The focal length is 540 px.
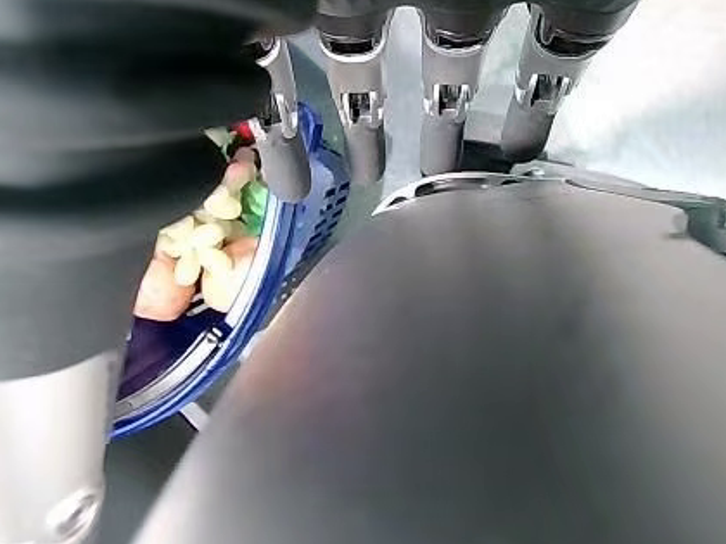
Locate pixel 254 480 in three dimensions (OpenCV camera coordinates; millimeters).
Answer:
(-17, 34, 89)

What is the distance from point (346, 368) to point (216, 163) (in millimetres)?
44

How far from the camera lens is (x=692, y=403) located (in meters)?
0.079

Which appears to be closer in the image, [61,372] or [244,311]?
[61,372]

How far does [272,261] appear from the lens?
1.295ft

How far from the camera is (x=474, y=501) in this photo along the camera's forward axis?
0.076 metres

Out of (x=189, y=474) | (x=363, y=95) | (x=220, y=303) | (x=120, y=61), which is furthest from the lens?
(x=220, y=303)

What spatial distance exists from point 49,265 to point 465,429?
6.5cm

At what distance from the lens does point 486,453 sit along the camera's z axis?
0.269ft

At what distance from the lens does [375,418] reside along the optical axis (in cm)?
9.4

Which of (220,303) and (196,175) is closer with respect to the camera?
(196,175)

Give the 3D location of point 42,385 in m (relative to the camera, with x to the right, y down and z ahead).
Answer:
(-0.057, 0.021, 0.102)

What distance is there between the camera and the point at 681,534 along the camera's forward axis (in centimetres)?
6.5

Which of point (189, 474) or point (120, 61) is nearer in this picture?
point (120, 61)

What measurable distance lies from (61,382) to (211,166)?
4.9 cm

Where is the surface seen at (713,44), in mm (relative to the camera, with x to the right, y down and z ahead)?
(413, -268, 661)

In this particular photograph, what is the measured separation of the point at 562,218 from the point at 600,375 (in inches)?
1.80

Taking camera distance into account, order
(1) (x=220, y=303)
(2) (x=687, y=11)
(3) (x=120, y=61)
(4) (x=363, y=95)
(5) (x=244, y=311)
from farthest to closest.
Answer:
(2) (x=687, y=11) → (1) (x=220, y=303) → (5) (x=244, y=311) → (4) (x=363, y=95) → (3) (x=120, y=61)

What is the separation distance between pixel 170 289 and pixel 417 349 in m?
0.496

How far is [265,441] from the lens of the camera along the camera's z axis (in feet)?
0.315

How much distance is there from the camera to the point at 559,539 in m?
0.069

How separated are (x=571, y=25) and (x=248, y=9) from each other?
6.4 centimetres

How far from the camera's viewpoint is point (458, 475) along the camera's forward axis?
0.080 metres
